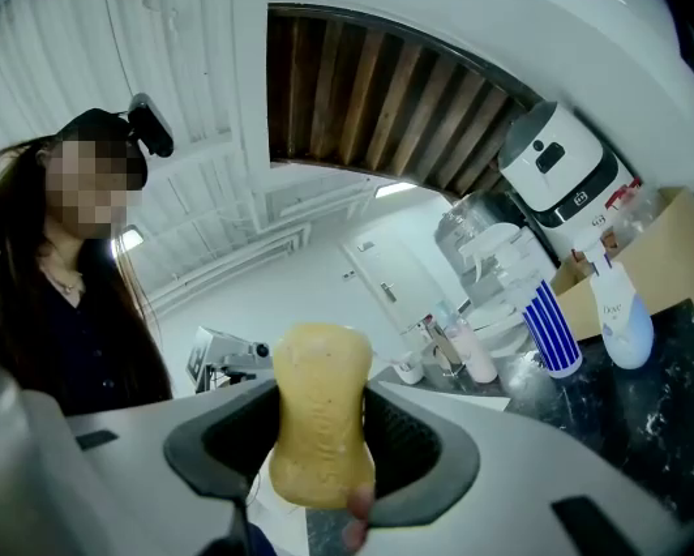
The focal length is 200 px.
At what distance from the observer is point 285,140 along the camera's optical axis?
61.63 inches

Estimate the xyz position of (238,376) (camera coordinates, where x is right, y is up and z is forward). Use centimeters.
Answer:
(-10.8, -9.9, 16.5)

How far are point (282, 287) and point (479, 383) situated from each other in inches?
95.73

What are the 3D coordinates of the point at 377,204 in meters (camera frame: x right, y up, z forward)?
(0.589, 1.386, 3.603)

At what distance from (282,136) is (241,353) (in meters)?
2.005

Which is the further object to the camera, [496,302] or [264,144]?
[264,144]

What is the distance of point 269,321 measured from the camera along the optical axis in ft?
7.460

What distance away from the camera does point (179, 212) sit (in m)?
1.489

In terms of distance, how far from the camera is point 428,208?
3.947m

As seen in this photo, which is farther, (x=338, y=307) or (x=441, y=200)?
(x=441, y=200)

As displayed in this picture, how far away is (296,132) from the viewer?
1470 mm

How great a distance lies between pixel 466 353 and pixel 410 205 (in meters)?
3.978

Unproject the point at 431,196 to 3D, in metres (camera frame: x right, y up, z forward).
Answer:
(1.901, 1.824, 4.143)

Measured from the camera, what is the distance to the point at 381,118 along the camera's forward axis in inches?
56.93

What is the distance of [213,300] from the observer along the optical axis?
218.6 cm

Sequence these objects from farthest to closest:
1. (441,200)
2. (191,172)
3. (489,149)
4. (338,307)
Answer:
(441,200)
(338,307)
(489,149)
(191,172)

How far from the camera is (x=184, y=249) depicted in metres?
1.869

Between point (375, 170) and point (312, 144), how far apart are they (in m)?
0.654

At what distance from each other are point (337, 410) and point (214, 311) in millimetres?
2672

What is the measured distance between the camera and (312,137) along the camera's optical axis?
158.0cm

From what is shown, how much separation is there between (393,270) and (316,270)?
1.185 m

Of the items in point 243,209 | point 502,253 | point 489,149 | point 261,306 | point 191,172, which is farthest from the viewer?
point 261,306

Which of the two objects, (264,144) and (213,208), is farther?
(213,208)
